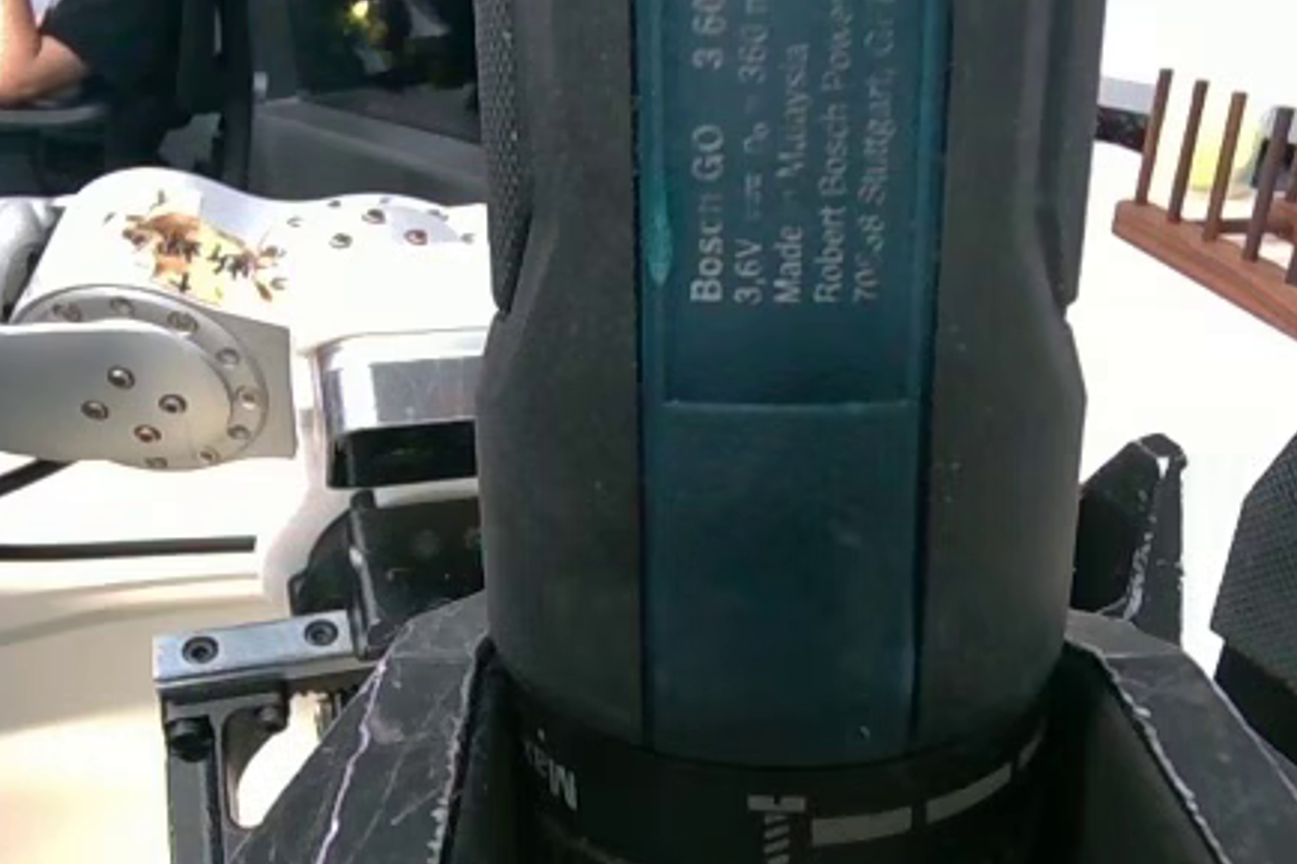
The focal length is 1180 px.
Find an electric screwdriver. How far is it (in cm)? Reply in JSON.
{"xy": [793, 16], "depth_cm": 5.8}
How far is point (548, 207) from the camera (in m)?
0.064
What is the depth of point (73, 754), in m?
0.293
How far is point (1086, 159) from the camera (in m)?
0.068
